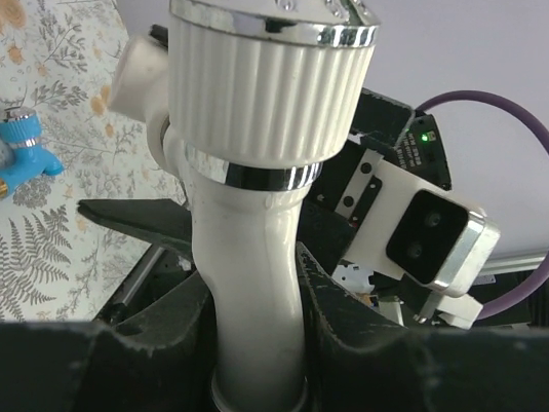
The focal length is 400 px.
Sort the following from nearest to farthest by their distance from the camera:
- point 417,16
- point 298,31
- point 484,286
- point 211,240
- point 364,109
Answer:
point 298,31 < point 211,240 < point 364,109 < point 417,16 < point 484,286

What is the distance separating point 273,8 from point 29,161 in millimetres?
423

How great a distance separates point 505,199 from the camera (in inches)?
32.59

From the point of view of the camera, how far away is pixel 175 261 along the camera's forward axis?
695mm

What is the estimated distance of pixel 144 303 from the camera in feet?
1.94

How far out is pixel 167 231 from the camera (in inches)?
7.12

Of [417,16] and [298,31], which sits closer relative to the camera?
[298,31]

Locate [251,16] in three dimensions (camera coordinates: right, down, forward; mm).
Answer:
(-4, -32, 67)

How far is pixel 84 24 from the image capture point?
575mm

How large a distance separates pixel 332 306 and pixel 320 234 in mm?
124

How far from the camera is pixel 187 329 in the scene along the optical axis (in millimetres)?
75

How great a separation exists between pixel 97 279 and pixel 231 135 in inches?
19.74

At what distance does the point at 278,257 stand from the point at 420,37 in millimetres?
734

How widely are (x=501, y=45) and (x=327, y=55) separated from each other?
0.78 metres

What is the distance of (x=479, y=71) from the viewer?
0.72 meters

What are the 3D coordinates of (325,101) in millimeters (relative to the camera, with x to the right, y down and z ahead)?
(10, -20, 78)

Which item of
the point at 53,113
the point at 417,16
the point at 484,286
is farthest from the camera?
the point at 484,286

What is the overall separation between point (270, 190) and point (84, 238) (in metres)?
0.48

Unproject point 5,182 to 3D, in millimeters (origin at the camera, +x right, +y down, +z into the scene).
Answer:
(-254, -22, 369)

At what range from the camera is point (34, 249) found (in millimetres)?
421

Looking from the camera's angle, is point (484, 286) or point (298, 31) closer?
point (298, 31)

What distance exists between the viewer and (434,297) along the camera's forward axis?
0.639 ft
